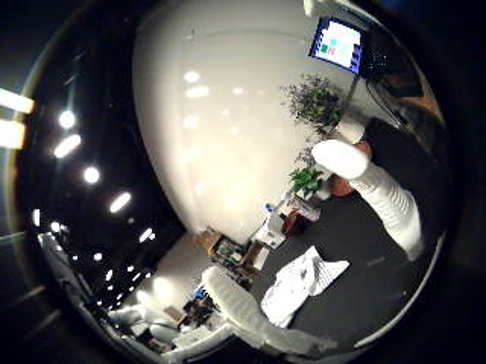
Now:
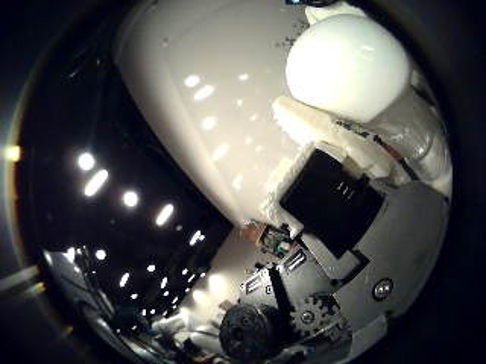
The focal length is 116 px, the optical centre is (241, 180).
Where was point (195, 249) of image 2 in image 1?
[143, 247]
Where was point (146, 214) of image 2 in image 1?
[101, 197]
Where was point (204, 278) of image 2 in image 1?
[149, 279]
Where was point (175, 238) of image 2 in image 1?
[125, 231]
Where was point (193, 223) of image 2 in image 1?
[146, 219]
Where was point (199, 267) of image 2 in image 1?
[145, 267]
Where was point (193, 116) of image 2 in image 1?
[181, 110]
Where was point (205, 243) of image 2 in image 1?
[155, 243]
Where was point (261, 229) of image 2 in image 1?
[216, 238]
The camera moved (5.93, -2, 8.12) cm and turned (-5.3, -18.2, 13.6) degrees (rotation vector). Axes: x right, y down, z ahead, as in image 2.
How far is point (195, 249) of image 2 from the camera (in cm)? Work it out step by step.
Same point in image 1: (143, 247)
Lens distortion: too large to triangulate
Depth ~ 460.6 cm
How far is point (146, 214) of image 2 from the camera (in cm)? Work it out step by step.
Same point in image 1: (101, 197)
Lens distortion: too large to triangulate
Depth ~ 280.0 cm
